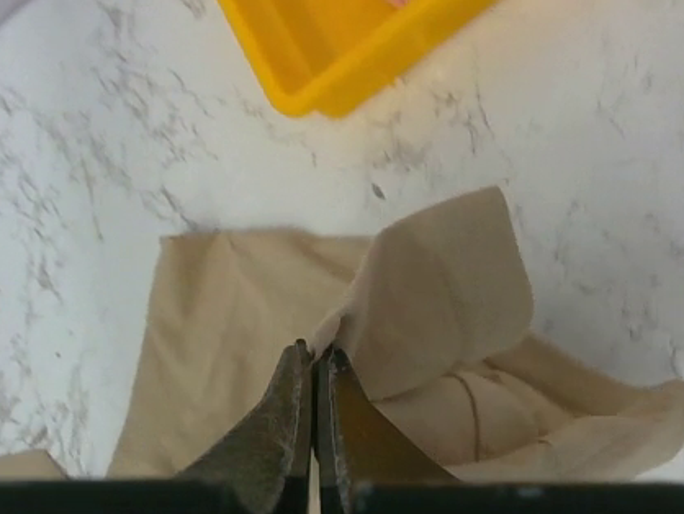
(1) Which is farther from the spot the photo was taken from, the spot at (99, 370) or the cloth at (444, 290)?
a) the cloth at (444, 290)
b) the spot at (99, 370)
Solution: b) the spot at (99, 370)
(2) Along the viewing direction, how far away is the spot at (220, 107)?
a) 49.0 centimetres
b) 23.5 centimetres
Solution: a) 49.0 centimetres
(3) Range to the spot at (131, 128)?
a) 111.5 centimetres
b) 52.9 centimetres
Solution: b) 52.9 centimetres
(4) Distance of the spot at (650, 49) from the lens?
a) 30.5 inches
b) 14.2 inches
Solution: b) 14.2 inches
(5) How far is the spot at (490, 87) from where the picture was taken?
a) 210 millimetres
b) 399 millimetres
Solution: b) 399 millimetres
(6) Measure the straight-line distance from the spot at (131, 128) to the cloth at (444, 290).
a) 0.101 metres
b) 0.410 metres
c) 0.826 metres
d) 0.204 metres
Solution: b) 0.410 metres
